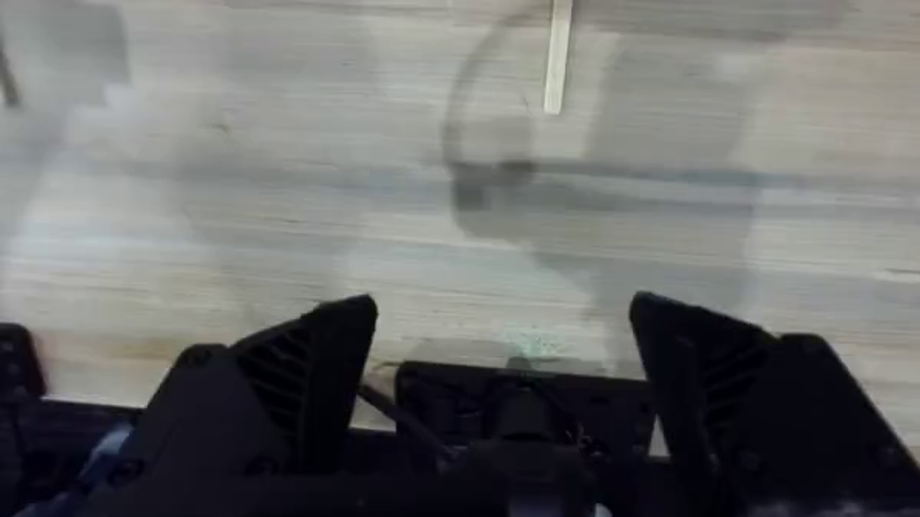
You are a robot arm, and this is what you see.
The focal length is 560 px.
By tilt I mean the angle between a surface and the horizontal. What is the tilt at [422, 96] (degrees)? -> About 0°.
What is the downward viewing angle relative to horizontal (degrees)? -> About 68°.
